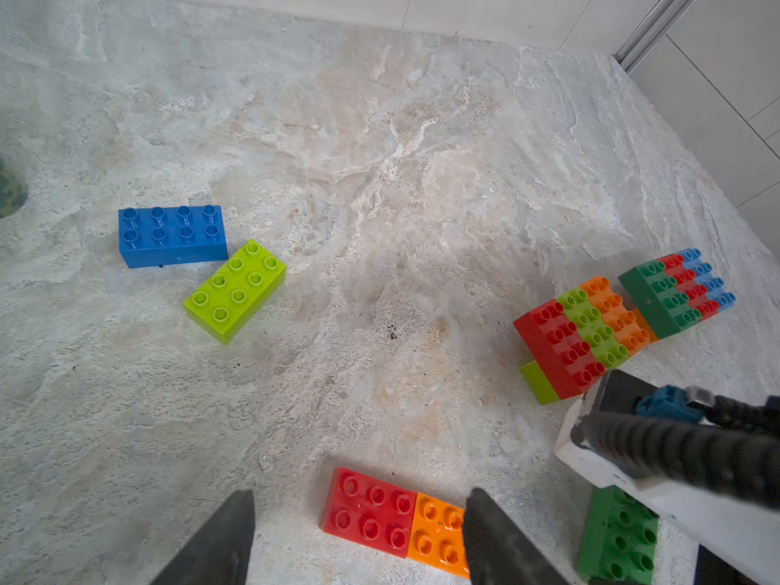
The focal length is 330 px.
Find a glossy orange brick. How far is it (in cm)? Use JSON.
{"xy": [437, 548], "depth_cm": 18.6}
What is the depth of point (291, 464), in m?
0.20
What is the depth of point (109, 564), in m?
0.16
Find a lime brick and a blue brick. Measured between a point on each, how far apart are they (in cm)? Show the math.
Lime brick: pixel (239, 288), depth ≈ 21.4 cm
Blue brick: pixel (176, 234), depth ≈ 21.8 cm
Difference across the image ≈ 5.4 cm
Depth difference = 21.8 - 21.4 = 0.4 cm
Straight-line distance = √(difference across the image² + depth difference²) = √(5.4² + 0.4²) = 5.4 cm
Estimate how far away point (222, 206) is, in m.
0.26
